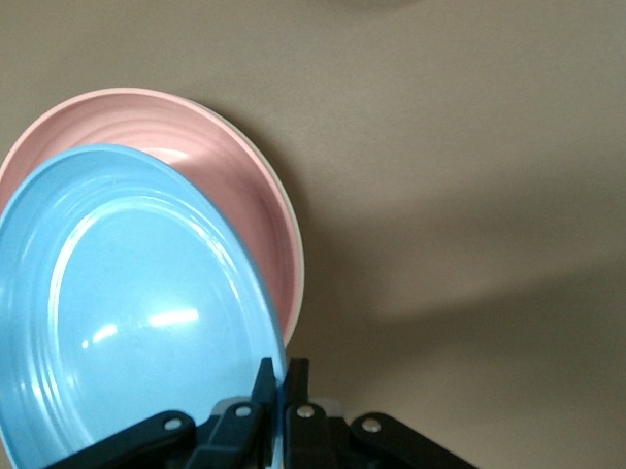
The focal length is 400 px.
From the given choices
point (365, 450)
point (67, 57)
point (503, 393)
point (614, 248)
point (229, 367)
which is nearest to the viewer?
point (365, 450)

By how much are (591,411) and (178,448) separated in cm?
22.6

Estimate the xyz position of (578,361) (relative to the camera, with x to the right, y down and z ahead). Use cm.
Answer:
(14.6, 7.0, 21.7)

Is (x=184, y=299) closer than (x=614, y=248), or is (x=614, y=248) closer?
(x=184, y=299)

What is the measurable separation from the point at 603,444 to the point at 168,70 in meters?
0.34

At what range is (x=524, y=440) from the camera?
22.9cm

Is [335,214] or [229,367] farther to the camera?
[335,214]

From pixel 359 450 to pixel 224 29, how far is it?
0.23 metres

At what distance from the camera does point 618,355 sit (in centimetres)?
21.2

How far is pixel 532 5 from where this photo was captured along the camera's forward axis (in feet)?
0.66

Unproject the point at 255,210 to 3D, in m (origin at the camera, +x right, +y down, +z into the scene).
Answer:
(-0.034, -0.014, 0.235)

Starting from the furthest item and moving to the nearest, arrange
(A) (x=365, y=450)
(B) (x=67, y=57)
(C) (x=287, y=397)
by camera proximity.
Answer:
(B) (x=67, y=57), (C) (x=287, y=397), (A) (x=365, y=450)

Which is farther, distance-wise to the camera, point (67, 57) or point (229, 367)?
point (67, 57)

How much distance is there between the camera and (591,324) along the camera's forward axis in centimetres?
21.3

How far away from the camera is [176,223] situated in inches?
6.78

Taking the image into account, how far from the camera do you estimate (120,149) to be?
0.515 ft

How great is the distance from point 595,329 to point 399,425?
16.5cm

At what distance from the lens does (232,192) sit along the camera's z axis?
0.24 metres

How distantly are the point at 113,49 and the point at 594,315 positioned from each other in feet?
1.06

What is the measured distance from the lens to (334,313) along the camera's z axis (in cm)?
24.4

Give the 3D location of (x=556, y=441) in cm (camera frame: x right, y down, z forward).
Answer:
(13.9, 11.9, 22.5)

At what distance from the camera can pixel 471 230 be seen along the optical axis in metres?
0.22

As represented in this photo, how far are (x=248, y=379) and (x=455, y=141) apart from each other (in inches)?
6.33
